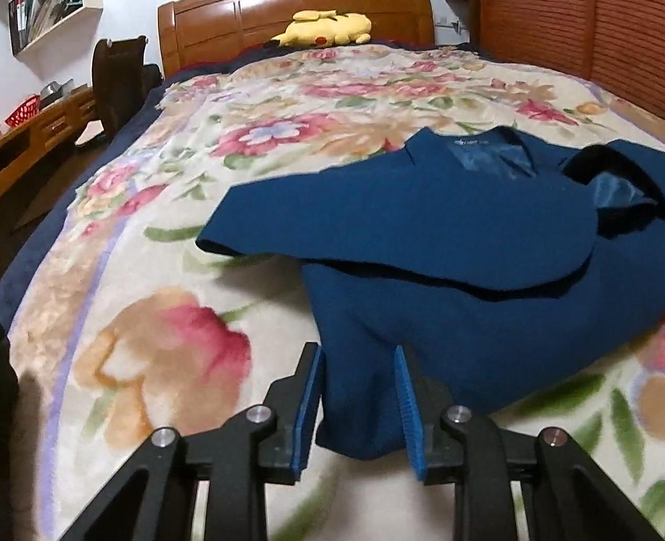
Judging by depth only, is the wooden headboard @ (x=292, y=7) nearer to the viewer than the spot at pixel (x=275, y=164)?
No.

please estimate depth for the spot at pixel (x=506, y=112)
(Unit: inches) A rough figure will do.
It's about 19 inches away.

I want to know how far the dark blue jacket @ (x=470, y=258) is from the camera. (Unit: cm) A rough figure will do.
Somewhere near 16 centimetres.

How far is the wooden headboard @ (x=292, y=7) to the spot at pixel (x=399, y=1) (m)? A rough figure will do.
About 0.59 metres.

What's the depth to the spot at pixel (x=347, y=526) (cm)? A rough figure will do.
That's 11 centimetres.

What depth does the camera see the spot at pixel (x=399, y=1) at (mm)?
It's roughly 1280 millimetres from the lens.

